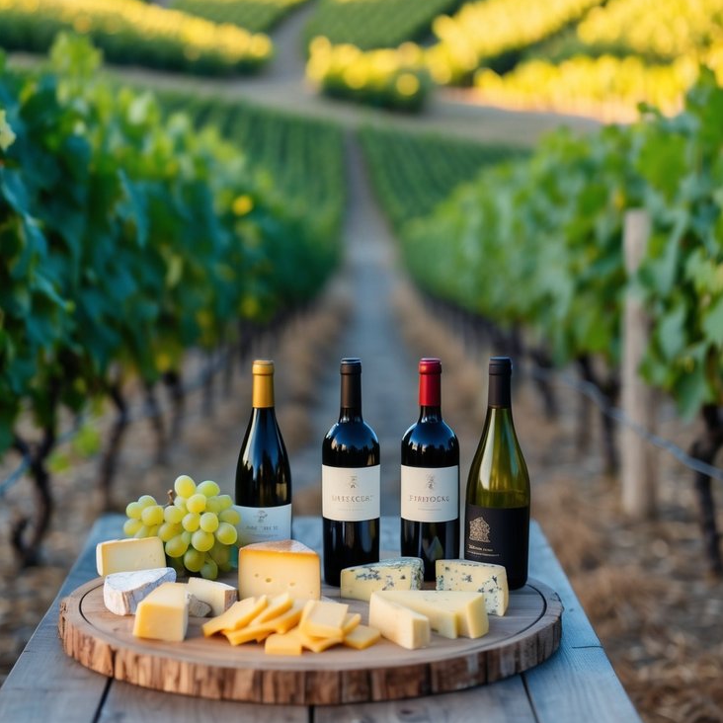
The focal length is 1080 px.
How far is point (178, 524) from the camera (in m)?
1.854
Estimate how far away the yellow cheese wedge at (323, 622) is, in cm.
155.8
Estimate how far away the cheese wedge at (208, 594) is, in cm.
170.5
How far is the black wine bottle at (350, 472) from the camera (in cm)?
182.8
